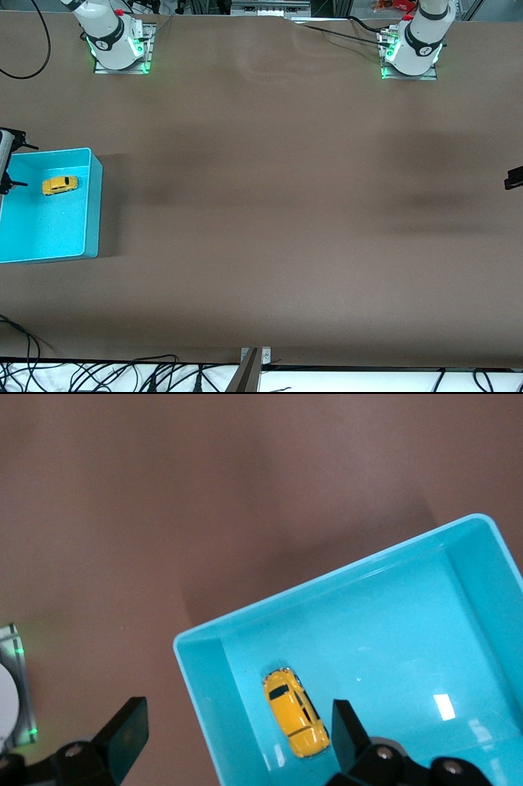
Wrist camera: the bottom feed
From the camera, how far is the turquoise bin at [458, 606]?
Approximately 35.1 cm
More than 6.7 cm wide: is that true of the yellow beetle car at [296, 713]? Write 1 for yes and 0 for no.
0
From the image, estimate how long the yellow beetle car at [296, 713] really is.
Approximately 10.3 cm
